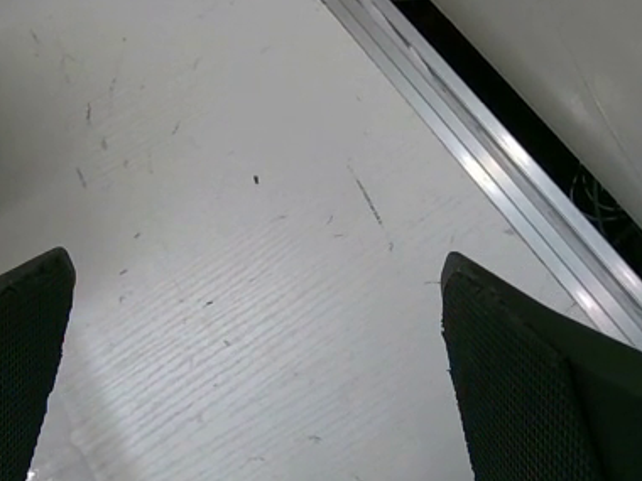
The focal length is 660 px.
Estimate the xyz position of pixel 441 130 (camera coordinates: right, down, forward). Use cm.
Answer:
(6.9, -6.3, 38.1)

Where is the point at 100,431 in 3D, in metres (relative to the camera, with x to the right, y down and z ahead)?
(-0.114, 0.098, 0.340)

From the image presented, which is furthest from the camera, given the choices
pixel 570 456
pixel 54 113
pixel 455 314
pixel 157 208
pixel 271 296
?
pixel 54 113

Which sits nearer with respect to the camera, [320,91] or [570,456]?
[570,456]

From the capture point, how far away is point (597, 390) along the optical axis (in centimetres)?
7.9

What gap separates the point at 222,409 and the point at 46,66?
0.834 ft

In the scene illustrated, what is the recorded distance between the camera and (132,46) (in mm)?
420

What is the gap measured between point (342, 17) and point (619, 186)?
0.195m

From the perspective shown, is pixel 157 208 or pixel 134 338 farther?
pixel 157 208

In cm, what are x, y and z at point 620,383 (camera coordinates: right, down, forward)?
(3.5, 1.7, 8.0)

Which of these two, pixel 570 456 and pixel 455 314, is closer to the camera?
pixel 570 456

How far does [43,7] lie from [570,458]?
46.1cm

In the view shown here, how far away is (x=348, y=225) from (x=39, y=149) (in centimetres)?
20.0

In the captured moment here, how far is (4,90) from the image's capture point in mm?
419

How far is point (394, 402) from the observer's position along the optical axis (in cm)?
33.2

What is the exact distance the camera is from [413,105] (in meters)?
0.389

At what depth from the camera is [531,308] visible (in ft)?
0.366

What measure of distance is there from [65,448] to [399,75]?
0.919ft

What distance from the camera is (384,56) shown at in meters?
0.407

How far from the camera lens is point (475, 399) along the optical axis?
0.409ft

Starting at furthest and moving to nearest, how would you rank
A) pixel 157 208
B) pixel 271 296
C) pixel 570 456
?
pixel 157 208, pixel 271 296, pixel 570 456

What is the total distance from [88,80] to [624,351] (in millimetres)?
392

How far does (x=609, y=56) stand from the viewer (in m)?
0.313
